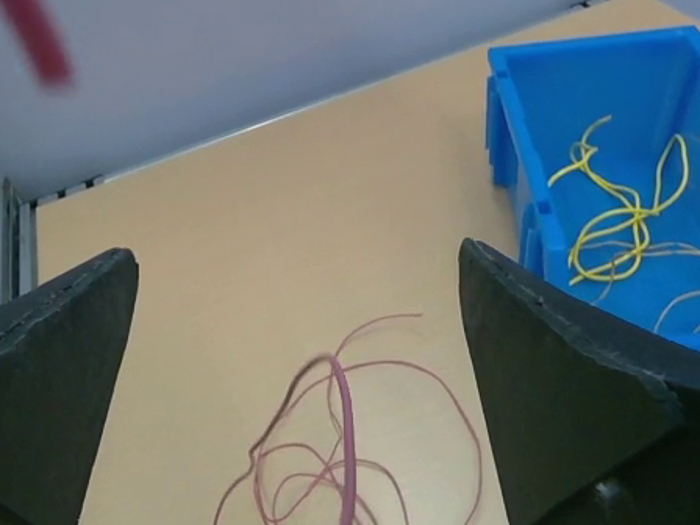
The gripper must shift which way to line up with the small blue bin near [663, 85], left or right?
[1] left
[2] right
[2] right
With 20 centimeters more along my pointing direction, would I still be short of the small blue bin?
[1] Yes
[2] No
[1] Yes
